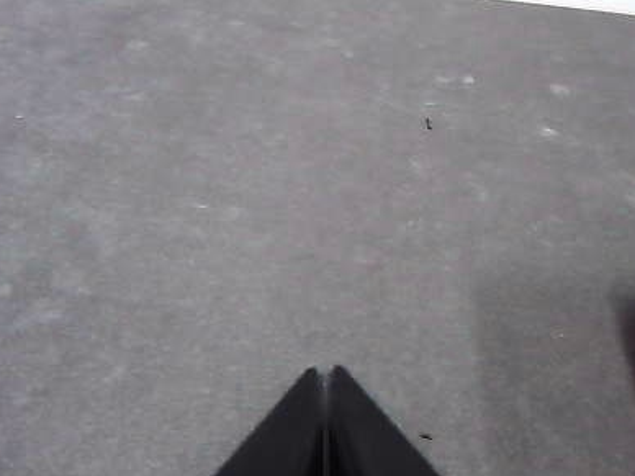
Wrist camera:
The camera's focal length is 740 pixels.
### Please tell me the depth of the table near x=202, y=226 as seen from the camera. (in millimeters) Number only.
365

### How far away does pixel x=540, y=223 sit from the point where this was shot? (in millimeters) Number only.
394

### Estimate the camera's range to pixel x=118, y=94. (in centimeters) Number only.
47.5

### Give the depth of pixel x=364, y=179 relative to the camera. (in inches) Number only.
16.4

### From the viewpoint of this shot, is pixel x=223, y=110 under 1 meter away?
Yes

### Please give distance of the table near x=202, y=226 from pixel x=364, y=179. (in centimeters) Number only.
10.1

